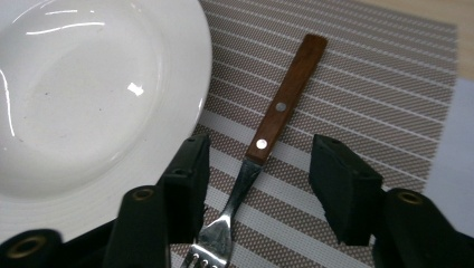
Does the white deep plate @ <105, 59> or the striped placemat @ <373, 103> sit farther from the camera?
white deep plate
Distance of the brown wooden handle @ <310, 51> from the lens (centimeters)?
16.5
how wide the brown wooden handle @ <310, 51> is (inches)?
0.6
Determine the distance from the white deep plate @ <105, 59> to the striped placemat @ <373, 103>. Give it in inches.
7.7
